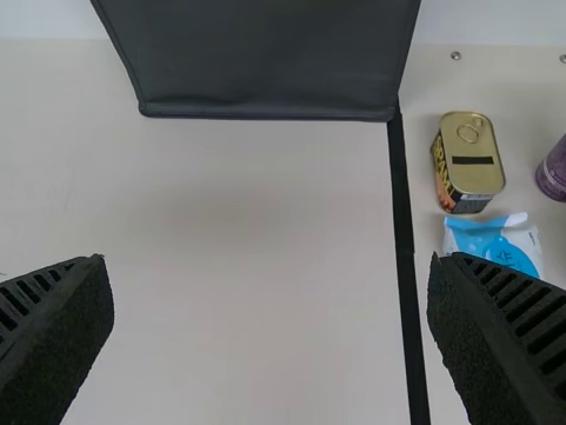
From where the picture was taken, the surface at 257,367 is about 0.42 m away.
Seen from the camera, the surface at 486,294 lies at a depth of 0.09 m.
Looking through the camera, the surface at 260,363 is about 0.42 m away.
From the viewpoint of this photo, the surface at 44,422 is 0.08 m away.
